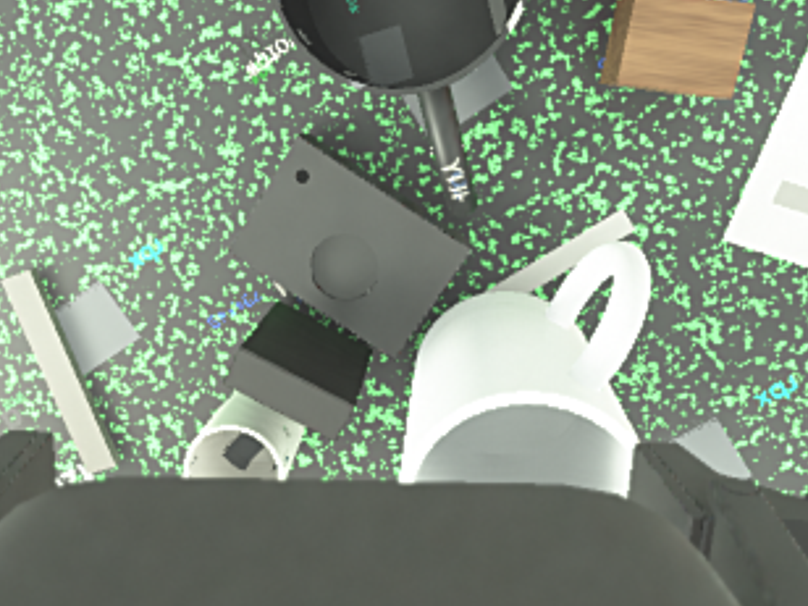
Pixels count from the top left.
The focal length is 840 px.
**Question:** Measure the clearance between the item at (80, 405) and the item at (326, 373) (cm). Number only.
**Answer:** 8.0

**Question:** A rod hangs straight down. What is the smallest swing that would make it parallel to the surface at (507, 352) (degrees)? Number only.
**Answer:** 0

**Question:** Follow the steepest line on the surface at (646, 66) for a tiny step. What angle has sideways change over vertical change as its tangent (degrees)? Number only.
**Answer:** 90

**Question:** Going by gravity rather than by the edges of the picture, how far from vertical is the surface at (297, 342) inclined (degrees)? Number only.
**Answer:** 0

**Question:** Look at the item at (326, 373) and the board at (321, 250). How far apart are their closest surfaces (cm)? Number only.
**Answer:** 0.7

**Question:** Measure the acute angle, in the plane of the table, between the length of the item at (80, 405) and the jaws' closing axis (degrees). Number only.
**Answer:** 69

